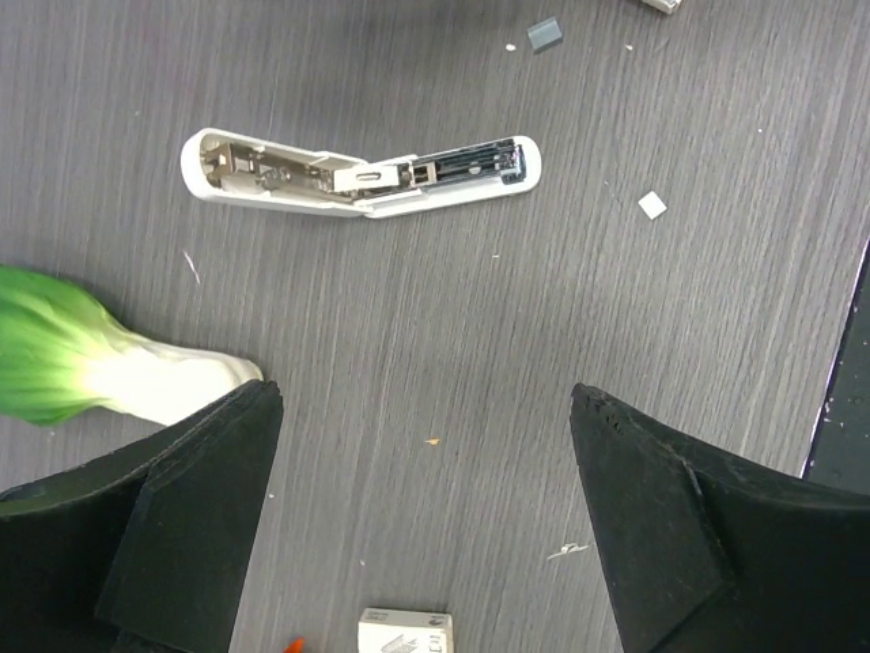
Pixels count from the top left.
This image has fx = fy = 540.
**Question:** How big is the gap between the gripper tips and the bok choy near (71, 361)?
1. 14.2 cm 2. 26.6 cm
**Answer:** 2

